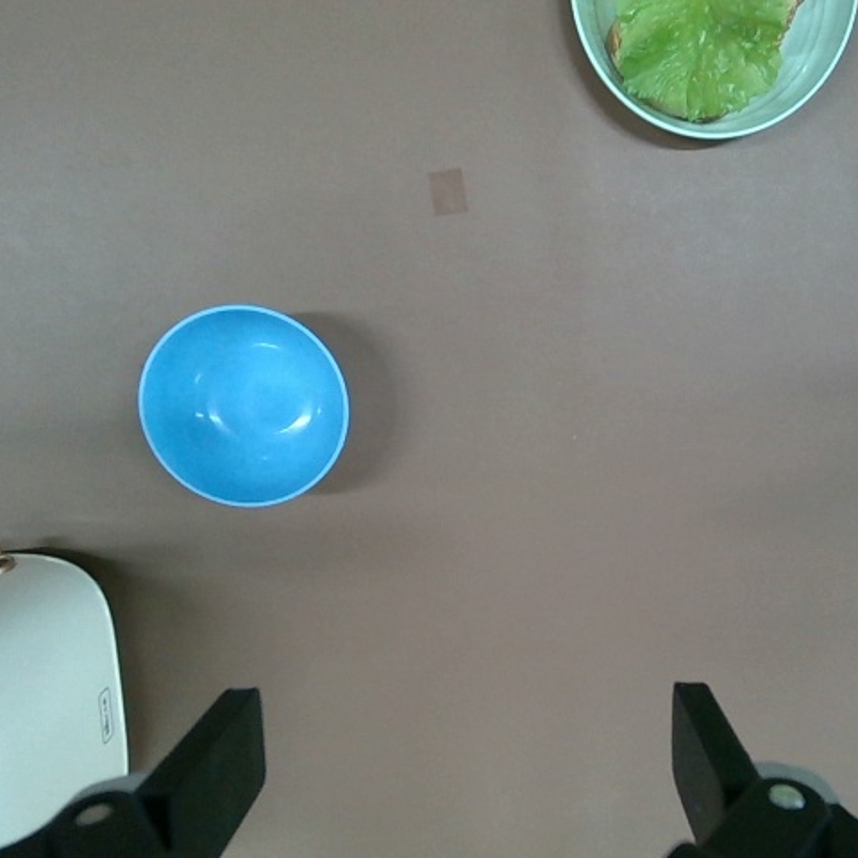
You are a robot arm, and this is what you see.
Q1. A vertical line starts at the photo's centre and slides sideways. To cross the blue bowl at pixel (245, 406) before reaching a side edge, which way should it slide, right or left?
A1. left

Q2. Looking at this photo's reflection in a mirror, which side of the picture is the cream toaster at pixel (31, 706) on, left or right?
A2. right

